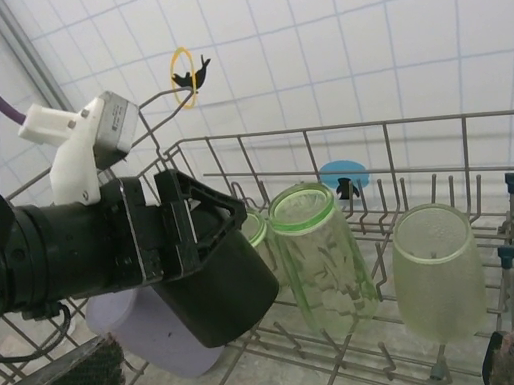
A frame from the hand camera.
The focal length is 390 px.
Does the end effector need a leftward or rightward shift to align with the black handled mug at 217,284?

left

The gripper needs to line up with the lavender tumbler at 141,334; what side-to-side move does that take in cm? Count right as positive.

-13.7

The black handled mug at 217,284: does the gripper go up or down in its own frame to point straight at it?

down

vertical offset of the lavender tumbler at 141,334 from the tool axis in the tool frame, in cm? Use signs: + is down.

17.2

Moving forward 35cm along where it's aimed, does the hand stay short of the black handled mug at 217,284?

Nope.

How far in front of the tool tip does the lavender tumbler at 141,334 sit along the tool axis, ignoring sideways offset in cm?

18.6

